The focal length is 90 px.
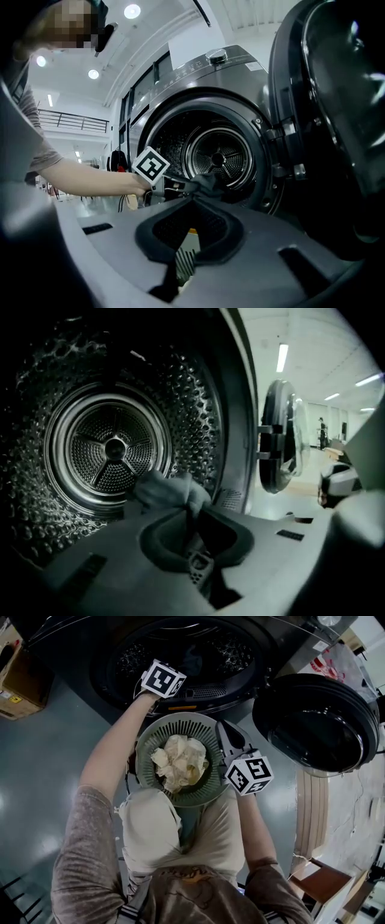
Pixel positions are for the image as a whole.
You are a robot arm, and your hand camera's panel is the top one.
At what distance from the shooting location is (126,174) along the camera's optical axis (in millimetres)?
213

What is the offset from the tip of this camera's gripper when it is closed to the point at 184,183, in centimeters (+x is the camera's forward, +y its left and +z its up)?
(13.2, 1.3, -3.0)

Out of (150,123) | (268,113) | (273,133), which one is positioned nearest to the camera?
(273,133)

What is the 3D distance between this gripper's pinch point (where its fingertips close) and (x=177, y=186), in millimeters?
135

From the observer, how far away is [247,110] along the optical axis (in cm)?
17.4

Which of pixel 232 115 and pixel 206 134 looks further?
pixel 206 134

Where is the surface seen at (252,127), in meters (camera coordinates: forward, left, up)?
(0.171, -0.132, 0.056)

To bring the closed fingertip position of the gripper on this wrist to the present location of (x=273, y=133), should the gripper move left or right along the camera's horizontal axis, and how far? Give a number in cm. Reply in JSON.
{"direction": "right", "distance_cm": 14.6}

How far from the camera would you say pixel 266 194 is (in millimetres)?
153

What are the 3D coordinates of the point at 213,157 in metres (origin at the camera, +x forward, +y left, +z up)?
(0.682, -0.166, -0.032)

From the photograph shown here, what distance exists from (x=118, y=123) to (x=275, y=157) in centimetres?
499.8

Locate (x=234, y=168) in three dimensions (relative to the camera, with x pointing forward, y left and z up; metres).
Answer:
(0.606, -0.305, -0.107)

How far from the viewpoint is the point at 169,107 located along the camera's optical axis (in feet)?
0.91

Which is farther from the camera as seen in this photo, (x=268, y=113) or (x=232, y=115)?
(x=232, y=115)

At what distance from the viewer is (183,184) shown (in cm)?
23.8

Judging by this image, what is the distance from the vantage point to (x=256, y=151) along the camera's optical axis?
168mm

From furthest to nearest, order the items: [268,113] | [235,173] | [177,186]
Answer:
[235,173], [177,186], [268,113]

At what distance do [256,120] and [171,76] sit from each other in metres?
0.31

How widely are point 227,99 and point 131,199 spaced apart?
1.48 meters

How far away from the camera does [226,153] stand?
0.64 meters

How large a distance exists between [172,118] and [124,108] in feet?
16.33

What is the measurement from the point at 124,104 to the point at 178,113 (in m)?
5.20

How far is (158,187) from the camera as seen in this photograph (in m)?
0.20

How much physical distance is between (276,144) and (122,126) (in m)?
4.45

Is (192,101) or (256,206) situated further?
(192,101)

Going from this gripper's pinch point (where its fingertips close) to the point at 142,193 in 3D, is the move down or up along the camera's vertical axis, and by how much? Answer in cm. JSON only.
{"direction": "down", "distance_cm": 5.8}

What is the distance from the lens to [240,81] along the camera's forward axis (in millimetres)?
168
